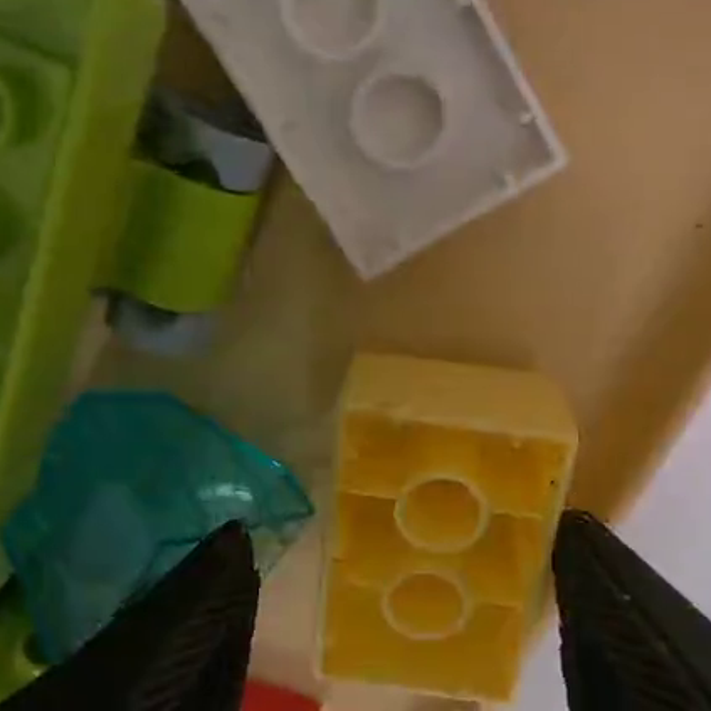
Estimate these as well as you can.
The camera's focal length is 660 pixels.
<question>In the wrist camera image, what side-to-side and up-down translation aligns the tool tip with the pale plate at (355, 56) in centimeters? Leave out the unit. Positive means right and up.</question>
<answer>(-0.7, +6.5)</answer>
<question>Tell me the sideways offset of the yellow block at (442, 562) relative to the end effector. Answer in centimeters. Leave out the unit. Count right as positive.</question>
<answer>+0.5</answer>
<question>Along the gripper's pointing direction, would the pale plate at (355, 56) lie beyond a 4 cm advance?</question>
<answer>no</answer>
